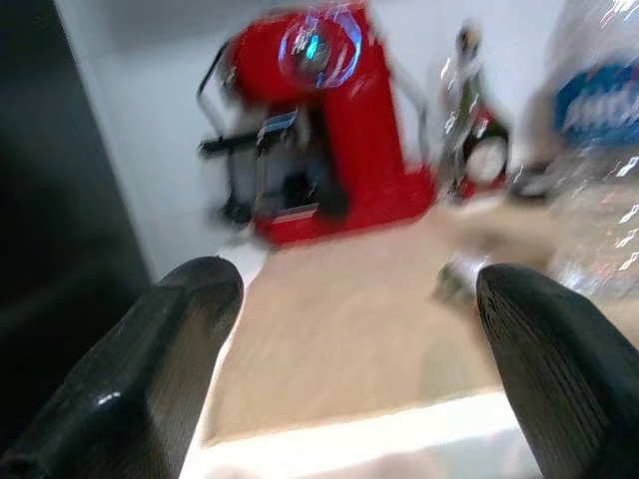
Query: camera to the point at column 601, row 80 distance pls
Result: About 8.6 in.
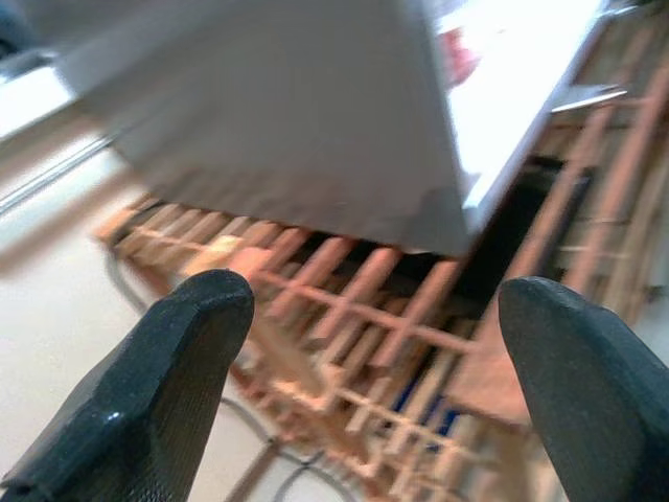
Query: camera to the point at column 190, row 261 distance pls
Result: About 15.5 in.
